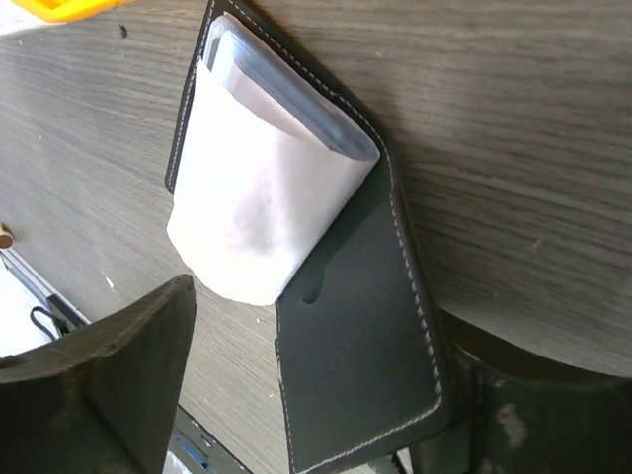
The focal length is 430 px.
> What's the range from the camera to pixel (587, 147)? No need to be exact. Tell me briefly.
That's 4 in.
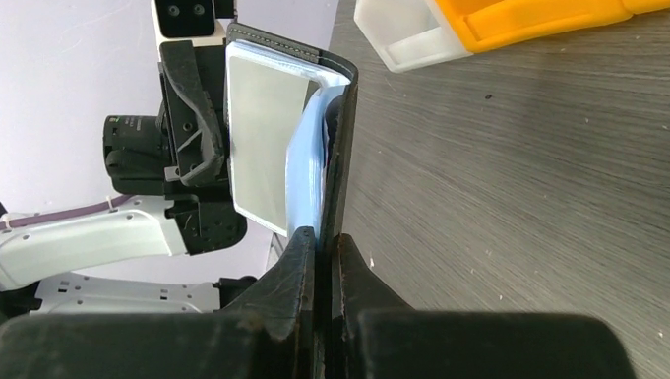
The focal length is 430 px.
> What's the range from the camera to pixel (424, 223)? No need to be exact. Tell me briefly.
That's 16 in.
